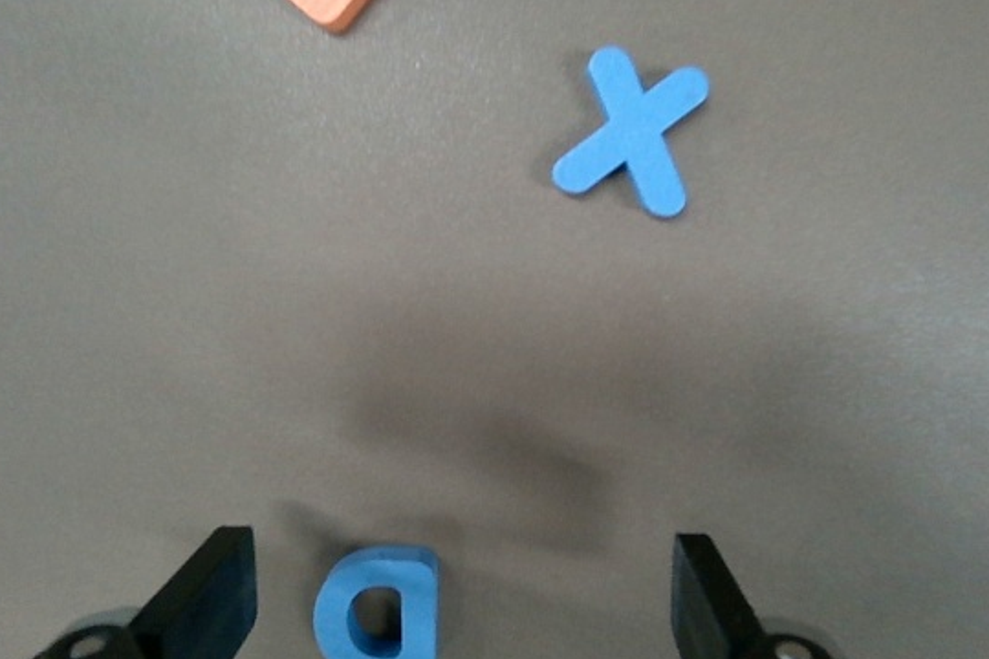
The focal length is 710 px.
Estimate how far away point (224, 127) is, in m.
0.16
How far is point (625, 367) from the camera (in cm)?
16.3
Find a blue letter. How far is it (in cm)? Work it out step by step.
Location: (359, 656)
Edges: (314, 616), (436, 616)
Span in the image = 436 − 314 = 122 px
Real span ≈ 2.9 cm
Distance from the camera = focal length × real span / span in the image = 710 × 2.9 / 122 = 16.9 cm
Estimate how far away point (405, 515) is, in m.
0.17
